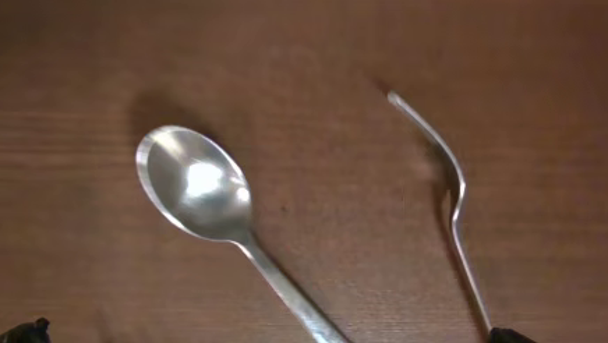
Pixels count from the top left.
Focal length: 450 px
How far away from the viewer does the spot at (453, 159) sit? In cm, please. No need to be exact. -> 24
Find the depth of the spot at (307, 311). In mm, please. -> 229
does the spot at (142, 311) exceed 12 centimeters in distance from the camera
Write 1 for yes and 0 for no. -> 1
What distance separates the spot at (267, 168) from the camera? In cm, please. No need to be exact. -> 23
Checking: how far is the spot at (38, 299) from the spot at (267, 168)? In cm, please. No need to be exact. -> 13
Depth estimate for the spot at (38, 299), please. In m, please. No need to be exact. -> 0.21
